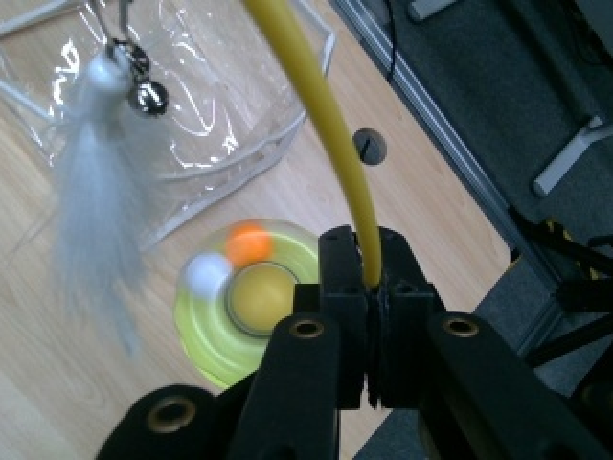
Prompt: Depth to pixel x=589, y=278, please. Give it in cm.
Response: approximately 140.2 cm

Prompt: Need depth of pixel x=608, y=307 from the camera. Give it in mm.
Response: approximately 1300 mm

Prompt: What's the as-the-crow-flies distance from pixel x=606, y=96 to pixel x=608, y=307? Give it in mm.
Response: approximately 977 mm

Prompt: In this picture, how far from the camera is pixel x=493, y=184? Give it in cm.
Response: approximately 141.2 cm

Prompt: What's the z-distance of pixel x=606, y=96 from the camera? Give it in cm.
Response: approximately 172.1 cm

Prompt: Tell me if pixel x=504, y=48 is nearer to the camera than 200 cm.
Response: yes

